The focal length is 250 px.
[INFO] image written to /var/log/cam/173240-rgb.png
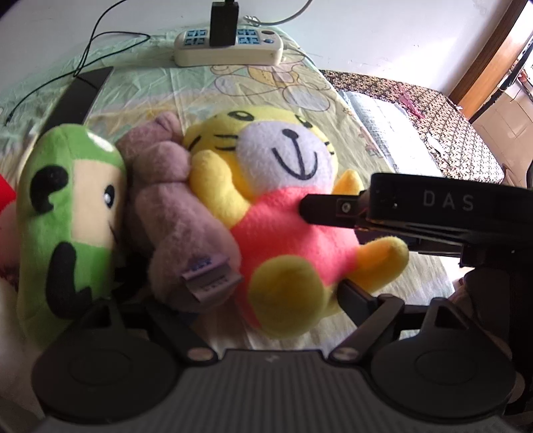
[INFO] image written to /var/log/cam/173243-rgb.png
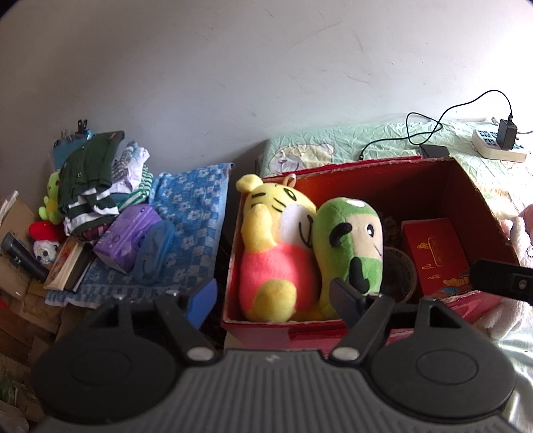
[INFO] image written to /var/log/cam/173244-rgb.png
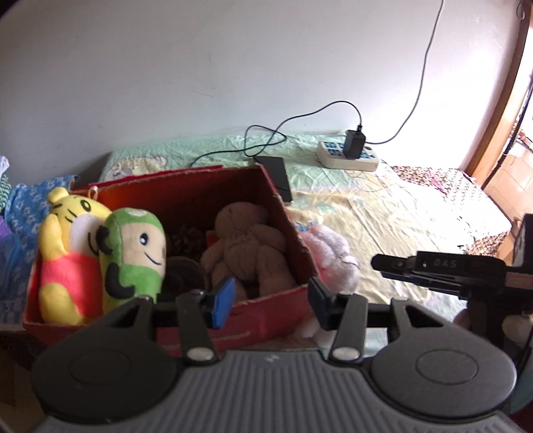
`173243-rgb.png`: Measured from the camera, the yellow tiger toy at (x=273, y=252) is 235 mm away.
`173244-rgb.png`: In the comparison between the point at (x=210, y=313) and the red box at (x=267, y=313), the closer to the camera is the point at (x=210, y=313).
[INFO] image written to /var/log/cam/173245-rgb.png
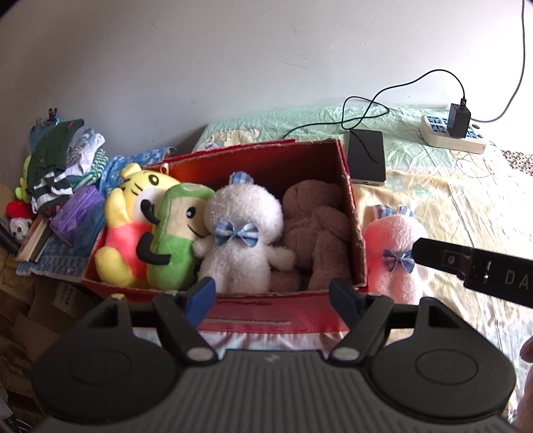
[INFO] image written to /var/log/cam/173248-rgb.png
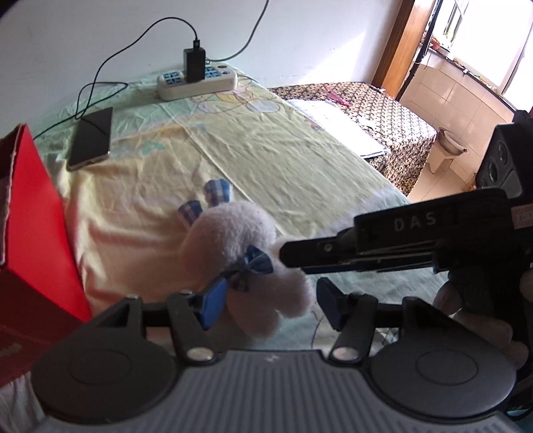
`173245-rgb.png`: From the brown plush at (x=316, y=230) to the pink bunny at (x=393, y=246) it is 99 mm.
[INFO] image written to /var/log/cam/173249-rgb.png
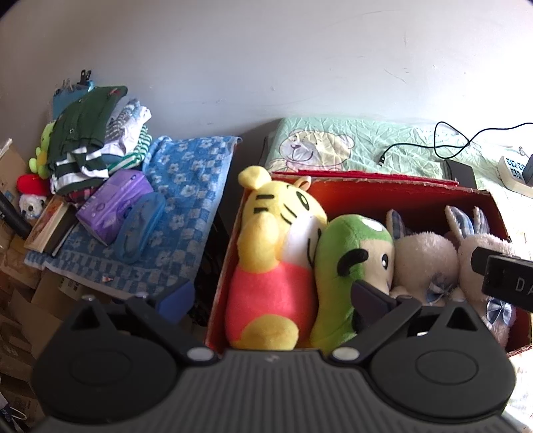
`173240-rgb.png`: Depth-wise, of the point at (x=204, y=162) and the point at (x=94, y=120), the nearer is the point at (x=204, y=162).
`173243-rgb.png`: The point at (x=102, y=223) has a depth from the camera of 498 mm.
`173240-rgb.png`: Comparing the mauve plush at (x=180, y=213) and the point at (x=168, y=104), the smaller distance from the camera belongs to the mauve plush at (x=180, y=213).
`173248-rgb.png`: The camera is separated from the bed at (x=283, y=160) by 358 mm.
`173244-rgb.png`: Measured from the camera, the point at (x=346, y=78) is 628 mm away.
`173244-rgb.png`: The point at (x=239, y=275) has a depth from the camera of 264 mm.
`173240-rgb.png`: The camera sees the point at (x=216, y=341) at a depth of 160 mm.
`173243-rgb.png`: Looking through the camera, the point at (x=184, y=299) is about 100 mm away.
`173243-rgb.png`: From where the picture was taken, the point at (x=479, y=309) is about 184 mm away.
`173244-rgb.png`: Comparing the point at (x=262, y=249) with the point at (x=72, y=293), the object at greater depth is the point at (x=262, y=249).
